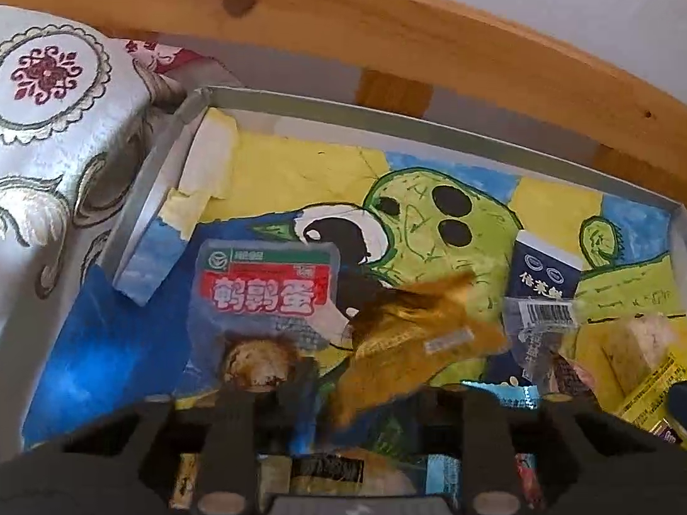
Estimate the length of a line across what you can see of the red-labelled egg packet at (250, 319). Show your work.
Physical size ≈ 7.0 cm
Opposite edges: (187, 318), (346, 322)
Apparent size = √((346 − 187)² + (322 − 318)²) = 159 px
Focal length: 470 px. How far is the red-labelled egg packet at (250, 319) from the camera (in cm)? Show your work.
Depth = focal length × physical size ÷ apparent size = 470 × 7.0 ÷ 159 = 20.7 cm
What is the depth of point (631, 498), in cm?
5.4
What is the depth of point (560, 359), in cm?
19.8
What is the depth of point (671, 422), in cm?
17.3
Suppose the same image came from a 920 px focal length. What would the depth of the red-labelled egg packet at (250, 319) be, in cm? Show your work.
Depth = focal length × physical size ÷ apparent size = 920 × 7.0 ÷ 159 = 40.5 cm
